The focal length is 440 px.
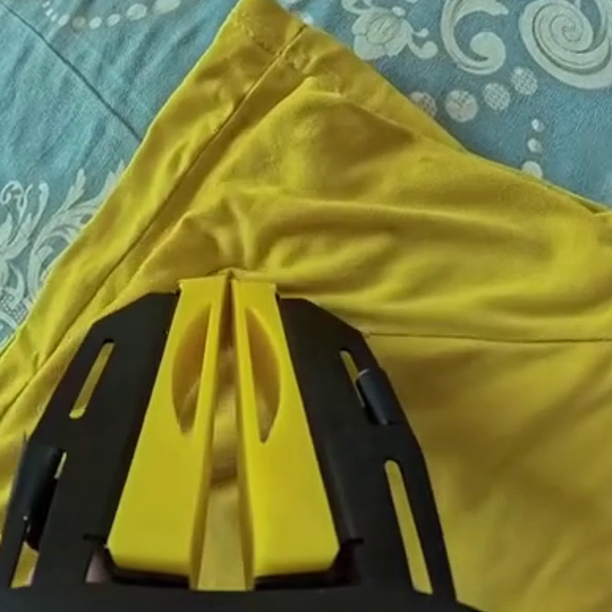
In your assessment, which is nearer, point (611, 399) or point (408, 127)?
point (611, 399)

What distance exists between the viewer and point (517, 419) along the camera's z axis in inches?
6.65

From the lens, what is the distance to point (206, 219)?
0.203 metres

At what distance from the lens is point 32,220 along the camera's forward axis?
241 mm

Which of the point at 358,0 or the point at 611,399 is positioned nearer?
the point at 611,399

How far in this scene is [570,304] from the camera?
171 mm

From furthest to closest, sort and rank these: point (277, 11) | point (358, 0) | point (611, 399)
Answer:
point (358, 0)
point (277, 11)
point (611, 399)

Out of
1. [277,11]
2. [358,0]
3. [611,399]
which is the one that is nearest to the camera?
[611,399]

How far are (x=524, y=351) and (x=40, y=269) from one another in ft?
0.853

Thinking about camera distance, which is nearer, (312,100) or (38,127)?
(312,100)

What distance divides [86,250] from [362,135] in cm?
15.6

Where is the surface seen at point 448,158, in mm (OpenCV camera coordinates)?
(65, -65, 190)

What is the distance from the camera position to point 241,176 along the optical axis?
200 mm

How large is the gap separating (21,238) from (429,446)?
0.851 feet

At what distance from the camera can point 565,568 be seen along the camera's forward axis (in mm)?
160

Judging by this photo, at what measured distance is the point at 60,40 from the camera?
0.851ft

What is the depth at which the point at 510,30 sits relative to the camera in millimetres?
224

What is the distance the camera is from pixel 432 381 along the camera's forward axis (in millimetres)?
176

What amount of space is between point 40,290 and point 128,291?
6.6 cm

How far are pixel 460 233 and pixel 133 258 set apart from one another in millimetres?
157

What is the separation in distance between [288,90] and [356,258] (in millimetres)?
89

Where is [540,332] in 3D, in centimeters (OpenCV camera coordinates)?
(9.6, 1.1, 17.1)

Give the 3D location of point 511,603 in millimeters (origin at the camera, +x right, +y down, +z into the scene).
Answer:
(99, 132, 166)
